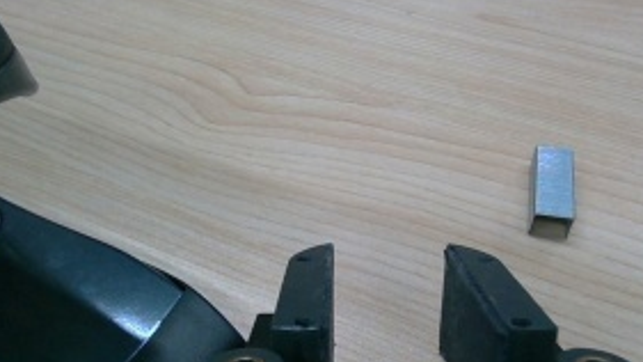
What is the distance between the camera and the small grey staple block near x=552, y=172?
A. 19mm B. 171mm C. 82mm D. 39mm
B
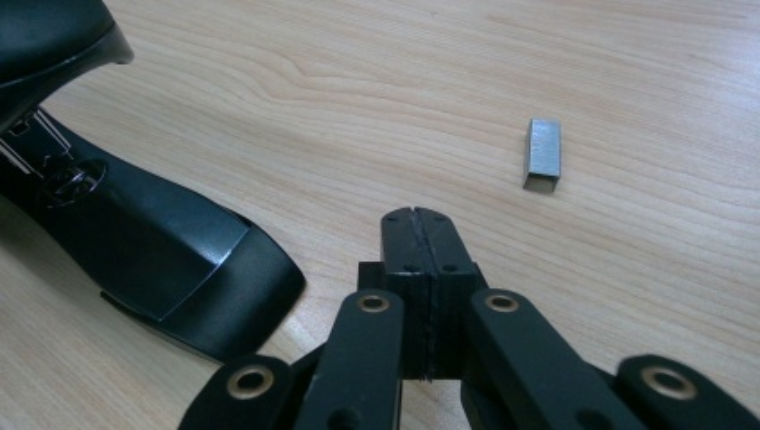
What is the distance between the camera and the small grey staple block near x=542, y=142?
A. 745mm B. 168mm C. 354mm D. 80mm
B
